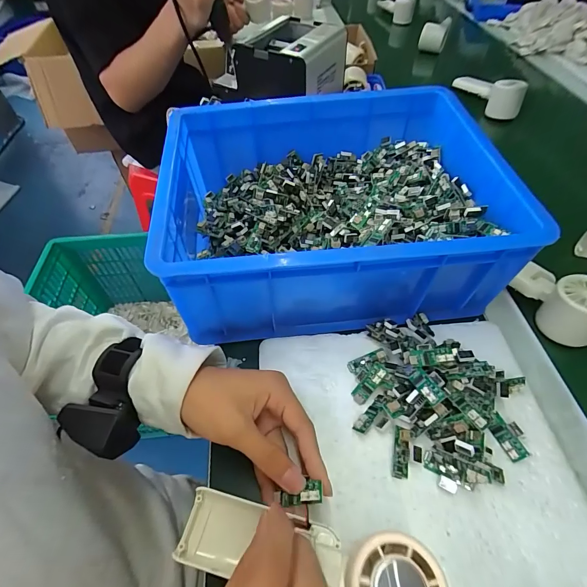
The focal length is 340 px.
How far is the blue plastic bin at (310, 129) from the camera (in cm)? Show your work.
Endpoints: (144, 263), (556, 222)
Actual size ≈ 46.5 cm
Apparent size = √((556 - 144)² + (263 - 222)²) = 414 px
Distance = focal length · actual size / apparent size = 340 · 46.5 / 414 = 38.2 cm
